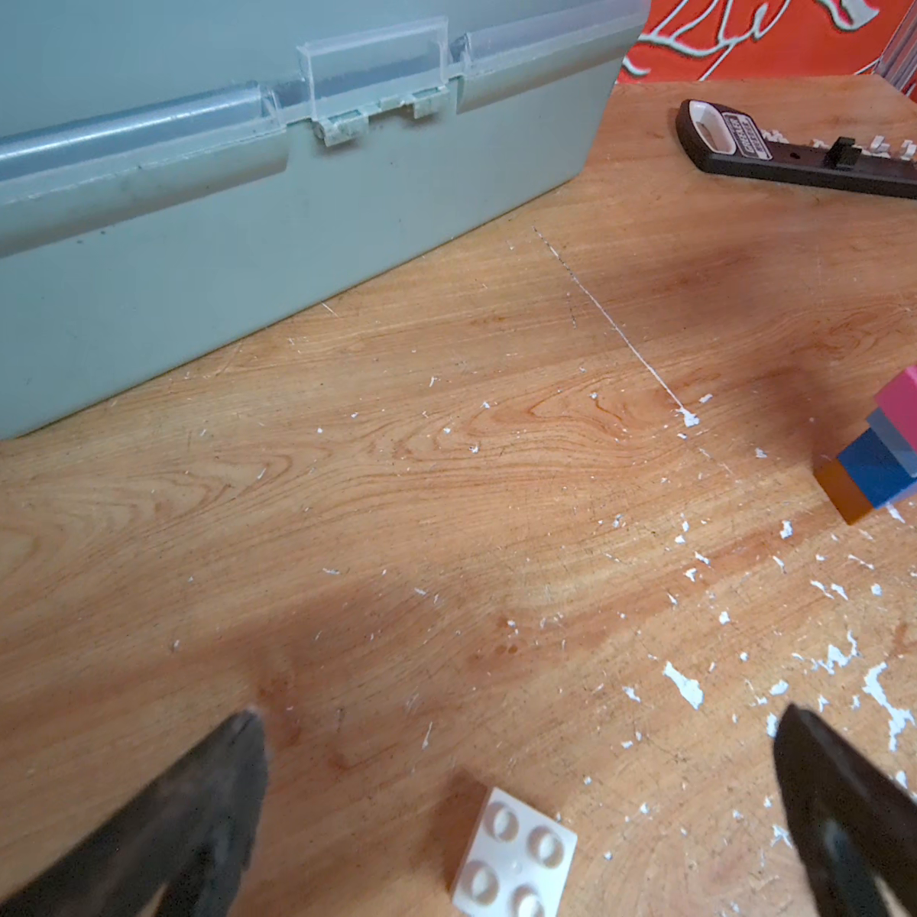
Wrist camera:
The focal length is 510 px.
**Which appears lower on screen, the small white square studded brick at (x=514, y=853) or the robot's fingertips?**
In the photo, the small white square studded brick at (x=514, y=853) appears lower than the robot's fingertips.

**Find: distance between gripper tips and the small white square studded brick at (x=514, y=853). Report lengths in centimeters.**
10.3 centimeters away.

